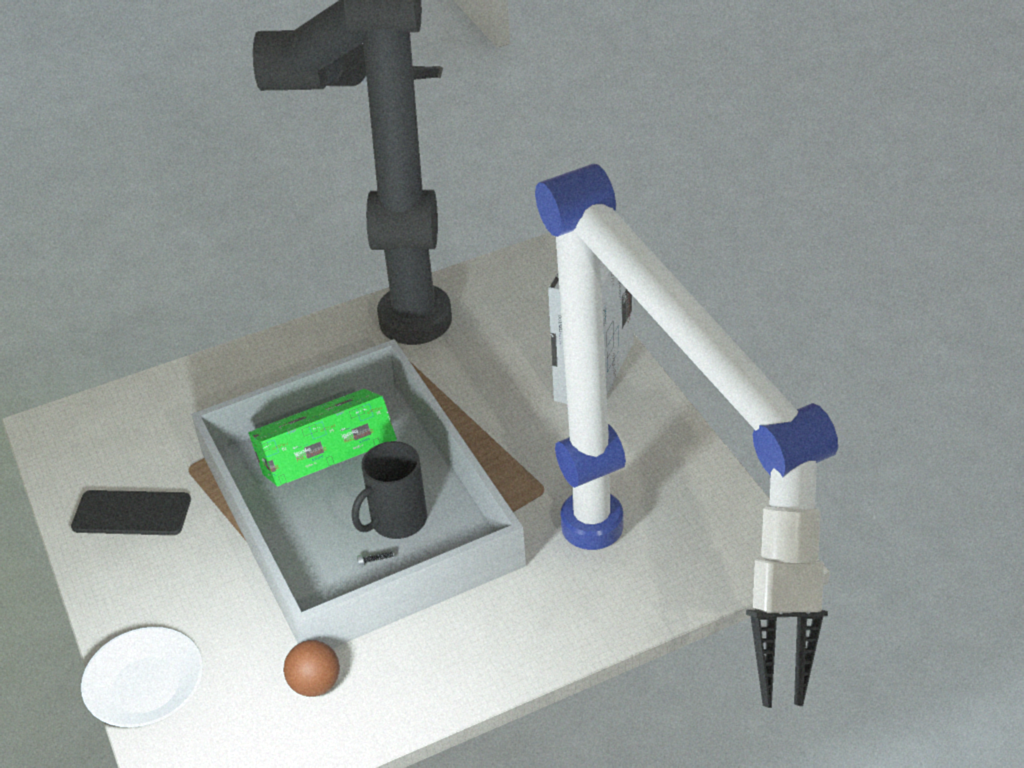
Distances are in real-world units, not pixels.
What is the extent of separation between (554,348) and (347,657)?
51.4cm

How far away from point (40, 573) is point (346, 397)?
1.055 metres

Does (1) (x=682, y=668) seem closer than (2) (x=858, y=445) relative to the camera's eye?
Yes

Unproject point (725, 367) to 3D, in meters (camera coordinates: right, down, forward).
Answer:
(0.223, -0.017, 1.635)

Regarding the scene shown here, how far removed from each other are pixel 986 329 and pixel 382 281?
1292 mm

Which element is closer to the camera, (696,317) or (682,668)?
(696,317)

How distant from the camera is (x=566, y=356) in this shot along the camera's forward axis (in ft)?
5.935

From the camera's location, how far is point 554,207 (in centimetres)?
164.9

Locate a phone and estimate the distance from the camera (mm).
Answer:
(131, 512), 2076 mm

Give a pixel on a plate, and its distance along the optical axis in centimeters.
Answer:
(141, 677), 188.6 centimeters

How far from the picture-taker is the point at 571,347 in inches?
70.47

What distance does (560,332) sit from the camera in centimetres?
210.1

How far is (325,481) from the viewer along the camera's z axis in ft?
6.900

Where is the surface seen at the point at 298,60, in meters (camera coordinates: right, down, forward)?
(-0.294, -0.446, 2.153)

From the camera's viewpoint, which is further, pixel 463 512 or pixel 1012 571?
pixel 1012 571

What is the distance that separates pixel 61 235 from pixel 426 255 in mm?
1692

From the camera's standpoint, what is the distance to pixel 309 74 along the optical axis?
2.177 metres

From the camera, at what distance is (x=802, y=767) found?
251.0 centimetres

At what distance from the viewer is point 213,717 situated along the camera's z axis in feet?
6.047
